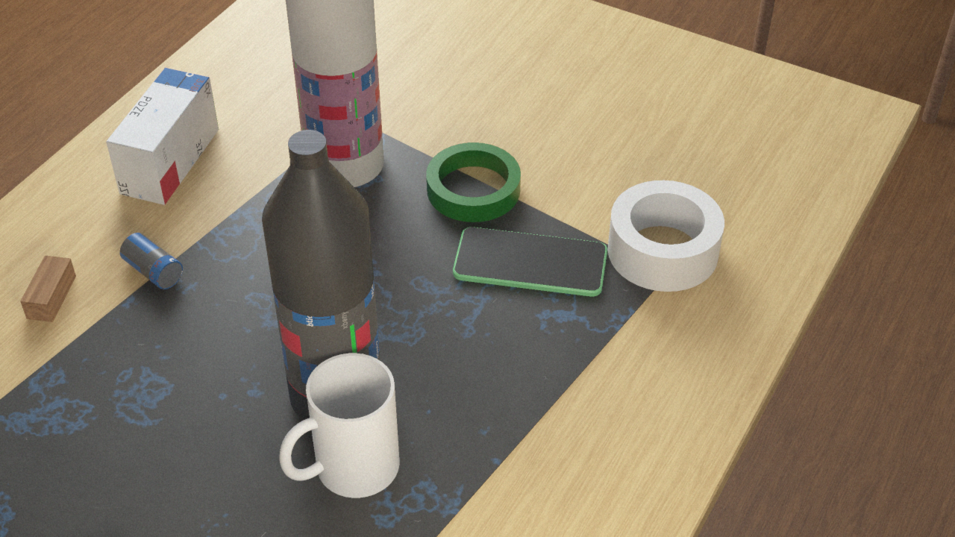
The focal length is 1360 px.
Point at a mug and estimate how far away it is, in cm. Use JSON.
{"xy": [348, 443], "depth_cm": 114.8}
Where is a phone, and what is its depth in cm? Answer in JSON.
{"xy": [530, 261], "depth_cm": 139.8}
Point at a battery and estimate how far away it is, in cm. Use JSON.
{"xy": [151, 260], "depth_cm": 136.6}
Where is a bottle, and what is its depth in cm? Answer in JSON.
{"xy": [318, 265], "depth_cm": 110.3}
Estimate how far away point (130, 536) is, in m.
1.177
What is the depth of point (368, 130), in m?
1.446
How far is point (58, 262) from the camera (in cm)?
137.3
